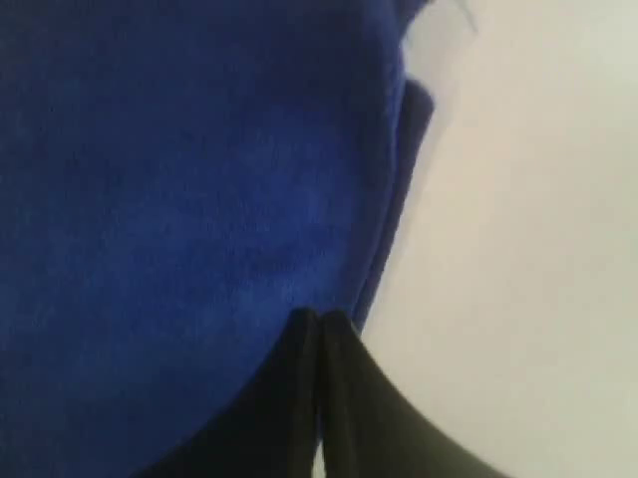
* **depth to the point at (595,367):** 15.4 centimeters.
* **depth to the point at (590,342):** 15.3 centimeters.
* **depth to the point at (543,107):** 14.9 centimeters.
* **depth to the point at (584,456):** 15.5 centimeters.
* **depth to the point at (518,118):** 15.0 centimeters.
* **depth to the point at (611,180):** 15.0 centimeters.
